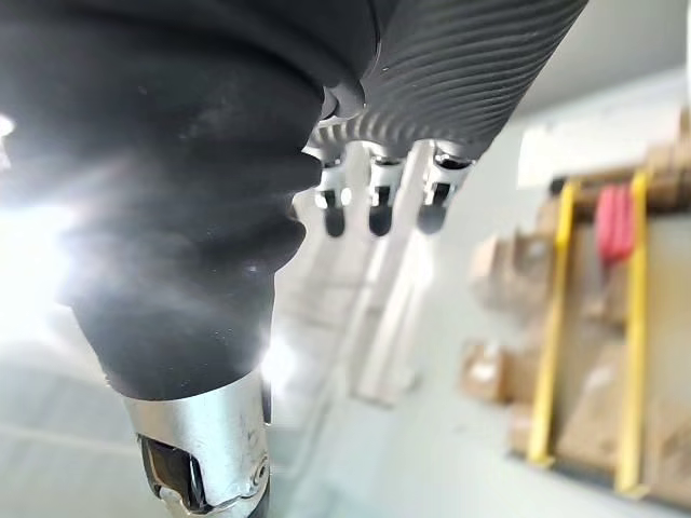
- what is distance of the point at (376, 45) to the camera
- ~7.3cm
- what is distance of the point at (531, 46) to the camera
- ~8.0cm
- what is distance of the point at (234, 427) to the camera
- ~18.9cm
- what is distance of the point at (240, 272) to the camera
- ~7.9cm
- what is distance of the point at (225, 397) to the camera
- ~10.3cm
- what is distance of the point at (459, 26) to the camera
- ~7.2cm
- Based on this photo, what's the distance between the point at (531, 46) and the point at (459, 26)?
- ~2.2cm
